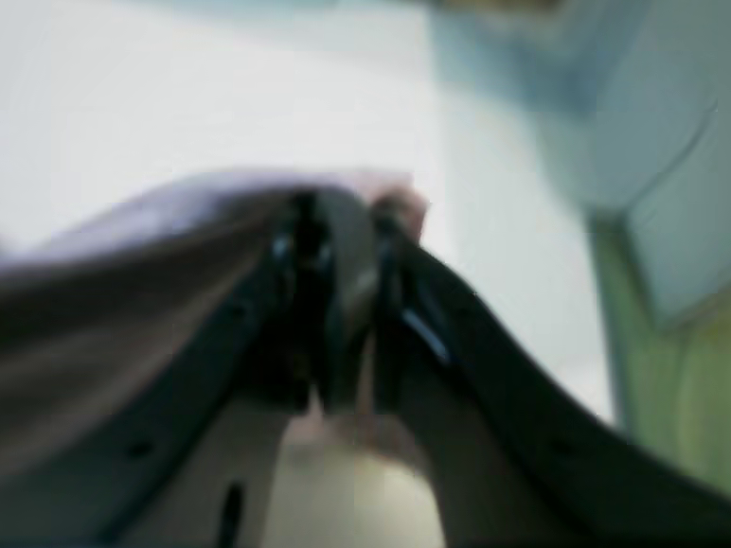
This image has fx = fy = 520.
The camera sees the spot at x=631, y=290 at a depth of 418 mm.
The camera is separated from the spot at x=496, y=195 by 438 mm.
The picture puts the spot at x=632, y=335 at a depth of 393 mm.
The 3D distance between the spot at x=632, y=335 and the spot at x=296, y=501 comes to 275 mm.
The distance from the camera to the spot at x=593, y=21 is 511 mm.
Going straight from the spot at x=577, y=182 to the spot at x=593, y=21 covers 173 mm.
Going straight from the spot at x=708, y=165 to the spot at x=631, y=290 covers 106 mm.
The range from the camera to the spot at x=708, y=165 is 373 mm.
